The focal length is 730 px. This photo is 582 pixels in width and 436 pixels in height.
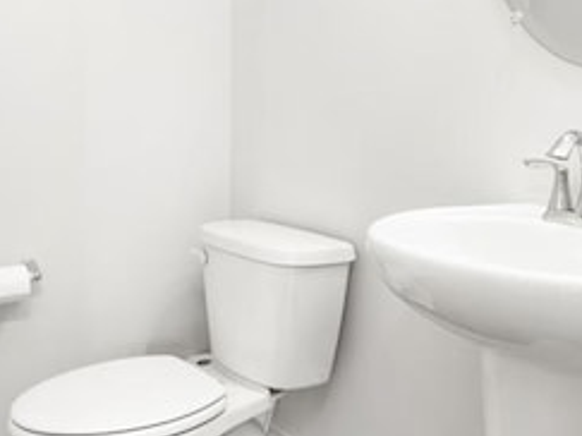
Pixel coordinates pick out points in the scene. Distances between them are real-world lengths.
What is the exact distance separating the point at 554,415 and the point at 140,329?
1143 mm

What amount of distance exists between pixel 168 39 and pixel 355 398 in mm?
1038

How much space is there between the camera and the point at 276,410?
6.92ft

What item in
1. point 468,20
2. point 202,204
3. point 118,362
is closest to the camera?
point 468,20

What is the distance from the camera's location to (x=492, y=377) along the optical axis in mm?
1262

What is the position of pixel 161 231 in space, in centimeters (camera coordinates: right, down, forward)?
(-36, 3, 202)

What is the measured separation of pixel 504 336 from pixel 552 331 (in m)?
0.07

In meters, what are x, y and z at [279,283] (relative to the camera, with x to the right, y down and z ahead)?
(-0.03, 0.14, 1.71)

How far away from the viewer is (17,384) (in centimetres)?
184

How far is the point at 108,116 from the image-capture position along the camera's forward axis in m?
1.88

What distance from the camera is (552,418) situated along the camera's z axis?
121 cm

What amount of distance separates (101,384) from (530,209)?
93 cm

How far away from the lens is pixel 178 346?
2104mm

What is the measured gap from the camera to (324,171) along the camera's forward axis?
5.99 ft

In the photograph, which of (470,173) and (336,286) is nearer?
(470,173)

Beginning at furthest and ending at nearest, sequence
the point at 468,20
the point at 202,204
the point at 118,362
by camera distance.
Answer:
the point at 202,204
the point at 118,362
the point at 468,20

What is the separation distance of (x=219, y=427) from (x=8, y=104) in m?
0.89

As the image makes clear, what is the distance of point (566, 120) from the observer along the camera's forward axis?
1.32 metres

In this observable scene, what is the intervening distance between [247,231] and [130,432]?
62cm

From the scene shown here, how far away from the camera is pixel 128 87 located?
6.24 ft

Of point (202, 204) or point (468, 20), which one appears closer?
point (468, 20)

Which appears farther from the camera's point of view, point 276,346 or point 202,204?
point 202,204

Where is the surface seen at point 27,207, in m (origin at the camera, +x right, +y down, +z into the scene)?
(-0.66, -0.03, 1.78)
